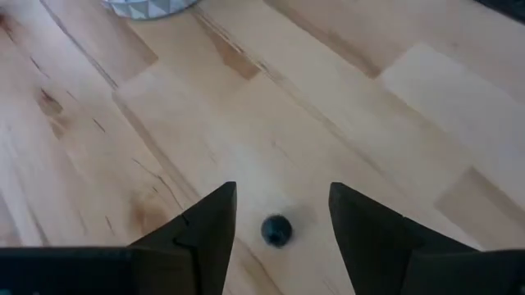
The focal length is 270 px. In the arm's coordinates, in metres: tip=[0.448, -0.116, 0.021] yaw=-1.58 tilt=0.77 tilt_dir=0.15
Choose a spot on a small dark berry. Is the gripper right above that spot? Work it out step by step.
Small dark berry: pixel (276, 231)
Going straight down, the gripper lands at: (292, 206)
Error right in the image ≈ -0.008 m
Error up in the image ≈ -0.012 m
Image right, in the arm's axes = (cos(yaw), sin(yaw)) = (cos(-1.58), sin(-1.58)) = (-0.009, -1.000)
Image up, in the arm's axes = (-sin(yaw), cos(yaw)) = (1.000, -0.009)
Move = error right × image right + error up × image up = -0.008 × (-0.009, -1.000) + (-0.012) × (1.000, -0.009) = (-0.012, 0.008) m
Target = tip + move = (0.448, -0.116) + (-0.012, 0.008) = (0.436, -0.108) m
Distance to move = √((-0.012)² + 0.008²) = 0.014 m
Lined up (within 0.02 m)? 0.014 < 0.02, so yes
